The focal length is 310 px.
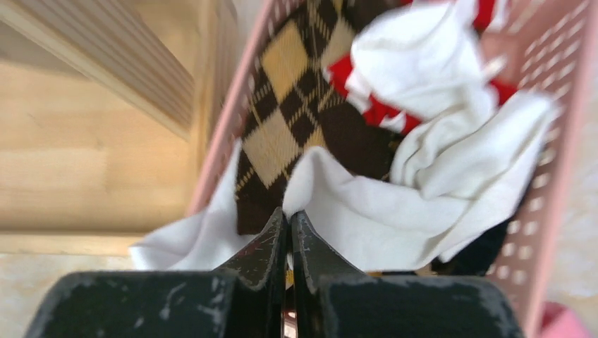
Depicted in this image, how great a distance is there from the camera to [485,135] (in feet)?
0.520

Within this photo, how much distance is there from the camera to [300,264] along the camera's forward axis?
0.082 metres

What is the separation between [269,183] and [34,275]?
0.276 m

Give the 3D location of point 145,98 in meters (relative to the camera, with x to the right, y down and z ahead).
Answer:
(-0.094, -0.044, 0.186)

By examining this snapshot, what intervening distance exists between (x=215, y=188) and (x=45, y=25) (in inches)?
4.60

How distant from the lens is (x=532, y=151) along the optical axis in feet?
0.522

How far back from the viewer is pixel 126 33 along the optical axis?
168 mm

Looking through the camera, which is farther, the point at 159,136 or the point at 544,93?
the point at 159,136

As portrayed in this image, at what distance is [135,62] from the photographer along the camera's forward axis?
0.577 feet

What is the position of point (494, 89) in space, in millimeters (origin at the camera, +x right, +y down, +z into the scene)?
(117, -49, 181)

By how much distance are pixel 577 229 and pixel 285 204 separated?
0.813 ft

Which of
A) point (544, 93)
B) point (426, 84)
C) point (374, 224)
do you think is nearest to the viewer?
point (426, 84)

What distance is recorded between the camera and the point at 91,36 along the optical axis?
14.4cm

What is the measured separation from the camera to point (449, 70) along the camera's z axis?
0.580 ft

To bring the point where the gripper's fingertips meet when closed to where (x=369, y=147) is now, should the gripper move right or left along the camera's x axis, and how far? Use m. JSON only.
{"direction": "right", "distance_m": 0.045}

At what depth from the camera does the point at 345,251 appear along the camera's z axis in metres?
0.185

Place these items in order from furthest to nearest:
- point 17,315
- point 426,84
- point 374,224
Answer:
point 17,315, point 374,224, point 426,84

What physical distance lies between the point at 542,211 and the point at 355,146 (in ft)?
0.379

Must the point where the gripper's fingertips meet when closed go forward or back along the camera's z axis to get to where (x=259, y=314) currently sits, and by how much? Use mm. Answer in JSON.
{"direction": "back", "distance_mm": 101}

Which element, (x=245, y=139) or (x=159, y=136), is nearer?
(x=245, y=139)

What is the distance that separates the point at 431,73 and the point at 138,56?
0.556 ft

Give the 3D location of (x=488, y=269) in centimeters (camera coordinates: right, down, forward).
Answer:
(12.7, 6.6, 20.3)

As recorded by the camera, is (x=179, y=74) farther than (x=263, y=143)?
Yes

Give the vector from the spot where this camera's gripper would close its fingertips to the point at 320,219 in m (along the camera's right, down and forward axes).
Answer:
(0.016, 0.006, 0.020)

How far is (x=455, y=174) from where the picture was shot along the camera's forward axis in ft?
0.549

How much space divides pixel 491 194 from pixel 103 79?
0.723ft

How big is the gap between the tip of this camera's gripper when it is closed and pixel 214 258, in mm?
62
